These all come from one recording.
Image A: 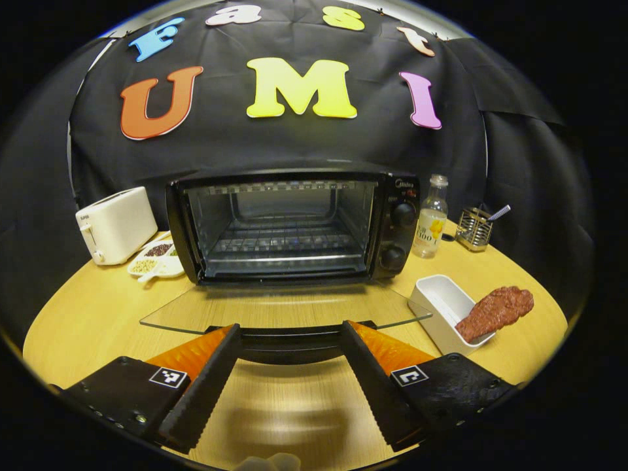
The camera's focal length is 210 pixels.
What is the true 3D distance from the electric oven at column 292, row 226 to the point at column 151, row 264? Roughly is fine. 30 cm
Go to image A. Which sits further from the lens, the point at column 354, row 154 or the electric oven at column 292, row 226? the point at column 354, row 154
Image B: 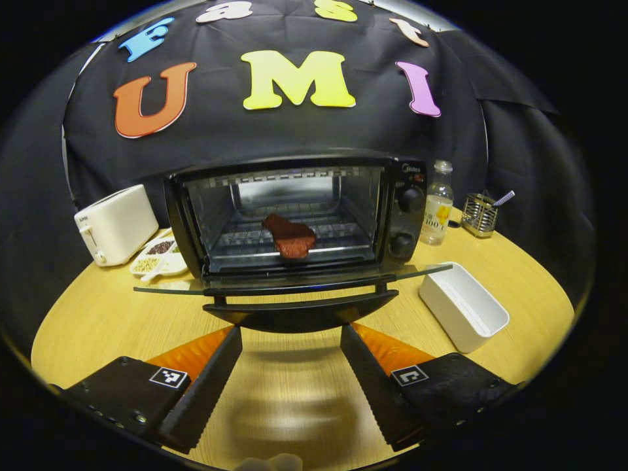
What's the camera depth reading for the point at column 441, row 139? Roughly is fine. 58 cm
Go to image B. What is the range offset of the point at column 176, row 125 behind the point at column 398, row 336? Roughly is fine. 21 cm
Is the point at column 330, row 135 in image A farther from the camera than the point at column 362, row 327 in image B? yes
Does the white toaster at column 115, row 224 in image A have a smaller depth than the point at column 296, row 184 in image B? yes
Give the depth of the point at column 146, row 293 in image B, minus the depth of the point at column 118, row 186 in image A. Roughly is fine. -17 cm
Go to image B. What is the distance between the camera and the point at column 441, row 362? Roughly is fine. 7 cm
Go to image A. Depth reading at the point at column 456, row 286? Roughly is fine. 24 cm
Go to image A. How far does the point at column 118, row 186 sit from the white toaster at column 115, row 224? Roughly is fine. 28 cm
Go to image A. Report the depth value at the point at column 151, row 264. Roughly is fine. 31 cm
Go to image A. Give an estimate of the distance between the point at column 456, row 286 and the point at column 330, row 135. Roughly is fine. 52 cm
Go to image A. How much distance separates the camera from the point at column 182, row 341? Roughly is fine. 19 cm
